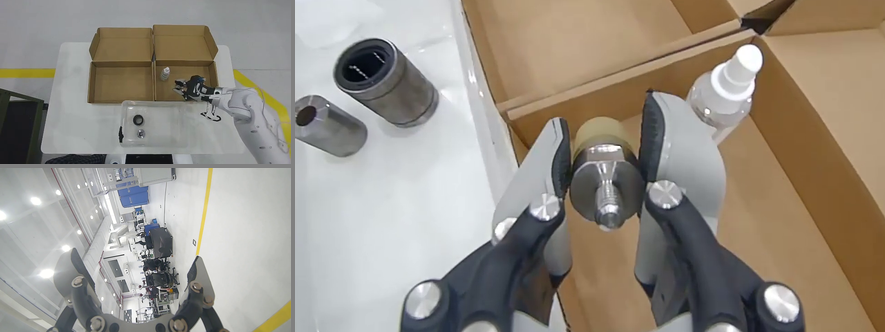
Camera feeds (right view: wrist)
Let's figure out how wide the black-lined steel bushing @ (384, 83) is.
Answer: 5.1 cm
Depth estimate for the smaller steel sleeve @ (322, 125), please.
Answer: 25.6 cm
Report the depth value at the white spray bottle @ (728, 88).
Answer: 18.7 cm
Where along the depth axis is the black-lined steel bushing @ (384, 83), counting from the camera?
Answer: 24.7 cm
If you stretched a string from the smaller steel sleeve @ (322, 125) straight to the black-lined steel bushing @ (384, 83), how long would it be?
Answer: 6.7 cm
